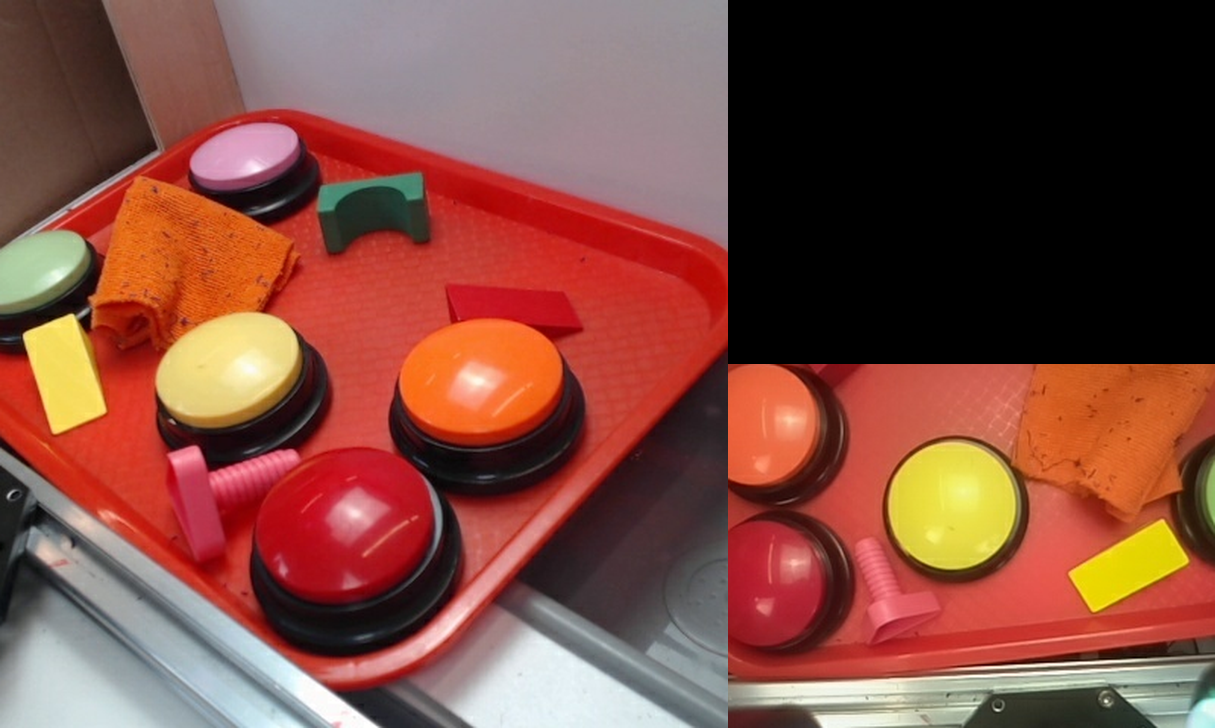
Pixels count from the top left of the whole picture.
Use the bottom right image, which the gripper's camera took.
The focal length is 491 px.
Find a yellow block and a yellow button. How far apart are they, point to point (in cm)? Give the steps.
Yellow block: pixel (1129, 564), depth ~ 28.9 cm
Yellow button: pixel (954, 508), depth ~ 27.1 cm
Gap across the image ~ 10.6 cm
Depth gap = 28.9 - 27.1 = 1.8 cm
Total distance = sqrt(gap across the image**2 + depth gap**2) = sqrt(10.6**2 + 1.8**2) = 10.8 cm
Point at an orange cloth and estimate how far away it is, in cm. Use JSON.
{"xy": [1117, 418], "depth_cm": 27.2}
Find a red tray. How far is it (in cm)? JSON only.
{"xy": [996, 641], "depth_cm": 29.0}
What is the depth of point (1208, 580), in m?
0.305
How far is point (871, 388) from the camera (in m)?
0.305
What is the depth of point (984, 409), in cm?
30.5
